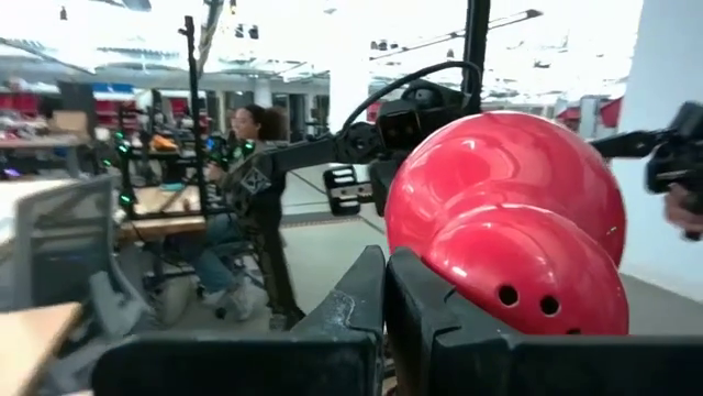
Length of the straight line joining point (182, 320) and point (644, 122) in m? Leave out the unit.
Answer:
3.69
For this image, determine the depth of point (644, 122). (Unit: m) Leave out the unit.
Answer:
2.78
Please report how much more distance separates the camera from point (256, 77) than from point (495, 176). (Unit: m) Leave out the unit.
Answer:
4.80
